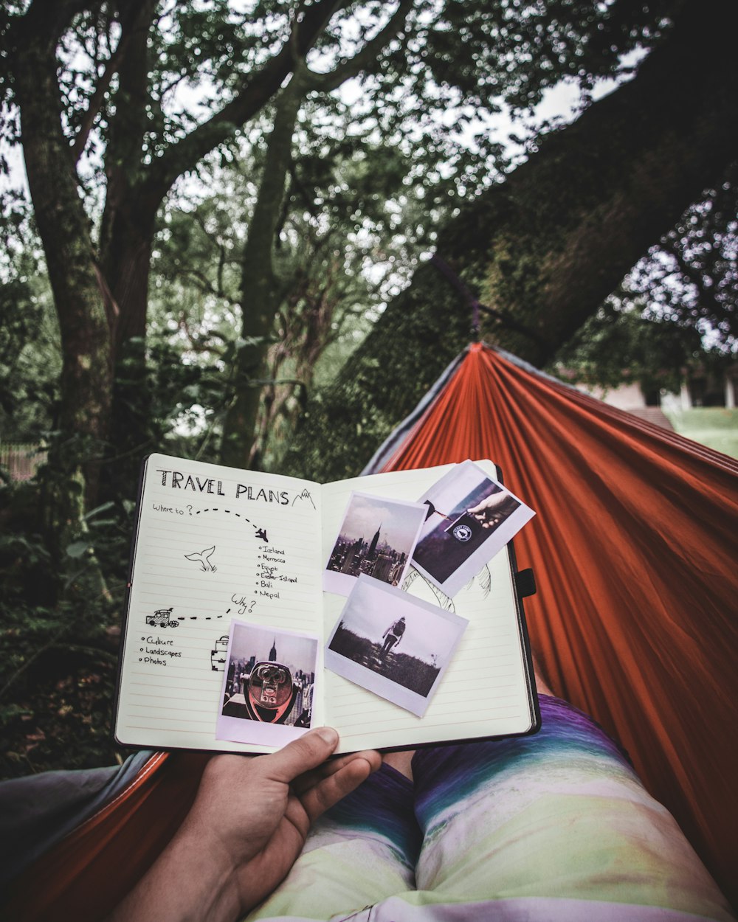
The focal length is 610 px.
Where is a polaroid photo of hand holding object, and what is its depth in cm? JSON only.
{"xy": [465, 526], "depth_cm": 41.3}
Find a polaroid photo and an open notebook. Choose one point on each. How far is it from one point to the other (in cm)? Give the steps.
Polaroid photo: pixel (393, 644), depth ~ 37.0 cm
Open notebook: pixel (284, 617), depth ~ 37.8 cm
Offset across the image ~ 6.9 cm
Depth offset = 37.8 - 37.0 = 0.8 cm
Distance = sqrt(offset across the image**2 + depth offset**2) = sqrt(6.9**2 + 0.8**2) = 6.9 cm
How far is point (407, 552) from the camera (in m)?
0.407
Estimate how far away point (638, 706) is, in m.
0.409
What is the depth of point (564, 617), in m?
0.475
